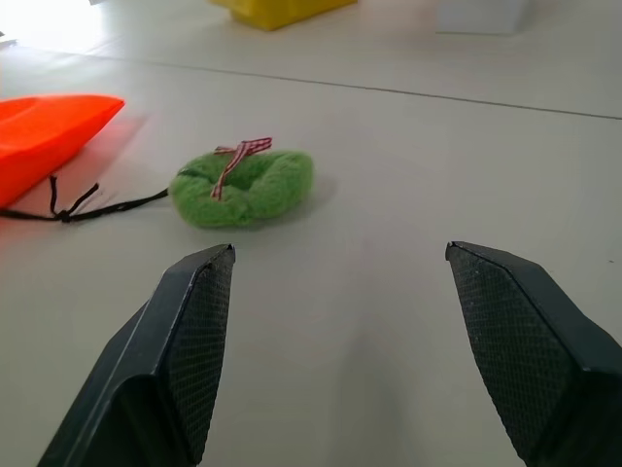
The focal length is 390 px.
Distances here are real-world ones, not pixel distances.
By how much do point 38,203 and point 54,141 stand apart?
43mm

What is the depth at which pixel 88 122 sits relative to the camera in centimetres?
27.4

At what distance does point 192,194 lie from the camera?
7.76 inches

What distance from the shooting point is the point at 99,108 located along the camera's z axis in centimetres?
28.6

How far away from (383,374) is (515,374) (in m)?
0.053

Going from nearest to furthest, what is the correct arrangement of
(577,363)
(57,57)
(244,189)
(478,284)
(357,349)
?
(577,363) → (478,284) → (357,349) → (244,189) → (57,57)

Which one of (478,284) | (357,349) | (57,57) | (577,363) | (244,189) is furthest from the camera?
(57,57)

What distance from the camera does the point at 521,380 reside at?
68 mm

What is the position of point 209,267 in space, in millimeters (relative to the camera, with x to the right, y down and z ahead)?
(-20, 7, 80)

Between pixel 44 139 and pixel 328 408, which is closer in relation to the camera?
pixel 328 408

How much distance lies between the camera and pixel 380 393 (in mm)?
112

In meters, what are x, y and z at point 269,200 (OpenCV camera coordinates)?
(-0.018, -0.016, 0.192)

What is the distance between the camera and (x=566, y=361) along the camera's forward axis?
0.190ft

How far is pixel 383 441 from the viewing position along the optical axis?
100 mm

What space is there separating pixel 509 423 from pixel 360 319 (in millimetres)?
67

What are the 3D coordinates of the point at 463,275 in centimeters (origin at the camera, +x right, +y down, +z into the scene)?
(3.9, 1.1, 9.6)

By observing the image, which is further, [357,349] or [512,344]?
[357,349]

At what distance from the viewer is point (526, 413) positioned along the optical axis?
6.6cm

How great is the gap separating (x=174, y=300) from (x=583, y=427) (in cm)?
6.9

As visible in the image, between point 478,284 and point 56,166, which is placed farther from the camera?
point 56,166

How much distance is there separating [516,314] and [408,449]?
49 millimetres

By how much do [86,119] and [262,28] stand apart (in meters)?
0.284

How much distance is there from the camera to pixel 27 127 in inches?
10.15
